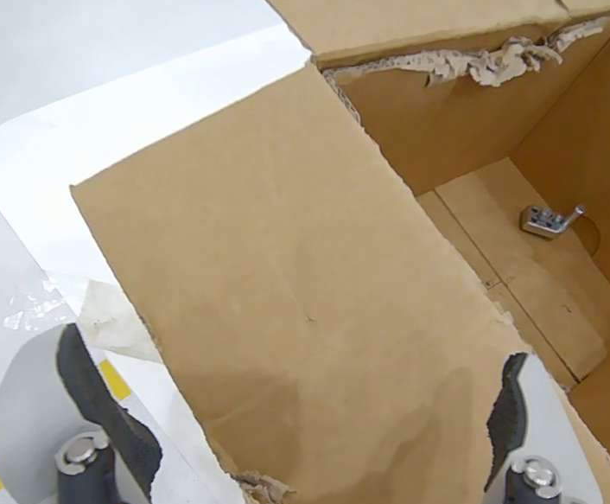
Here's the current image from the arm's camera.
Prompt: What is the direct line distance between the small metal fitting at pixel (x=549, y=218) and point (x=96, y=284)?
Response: Roughly 39.9 centimetres.

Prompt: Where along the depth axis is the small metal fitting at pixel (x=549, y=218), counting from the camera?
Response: I'd say 39.9 centimetres.

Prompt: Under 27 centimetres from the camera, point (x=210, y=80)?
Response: no

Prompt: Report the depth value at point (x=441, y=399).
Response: The camera is 14.0 centimetres from point (x=441, y=399).

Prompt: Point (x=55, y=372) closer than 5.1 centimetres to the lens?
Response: no

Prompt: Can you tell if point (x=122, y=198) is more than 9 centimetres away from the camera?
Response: yes

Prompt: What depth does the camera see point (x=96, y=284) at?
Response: Somewhere near 29.3 centimetres.

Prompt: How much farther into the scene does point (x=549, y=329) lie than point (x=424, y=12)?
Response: Point (x=549, y=329) is 10.3 centimetres farther back.

